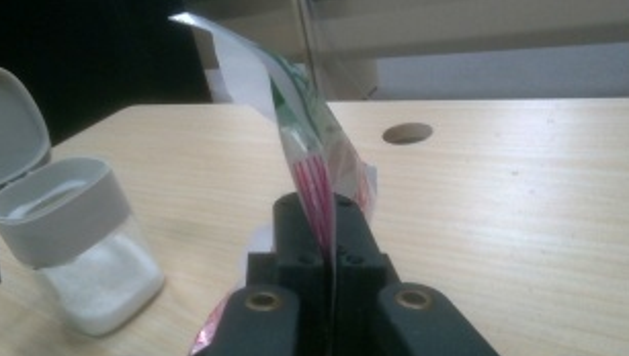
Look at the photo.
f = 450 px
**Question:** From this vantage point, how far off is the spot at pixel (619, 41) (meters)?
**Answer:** 1.491 meters.

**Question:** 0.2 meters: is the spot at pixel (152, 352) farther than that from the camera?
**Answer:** yep

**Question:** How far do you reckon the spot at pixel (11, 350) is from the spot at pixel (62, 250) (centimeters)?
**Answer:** My estimate is 11.2 centimeters.

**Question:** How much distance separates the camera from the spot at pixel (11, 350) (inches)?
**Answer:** Its depth is about 11.6 inches.

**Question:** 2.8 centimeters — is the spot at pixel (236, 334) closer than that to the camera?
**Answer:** nope

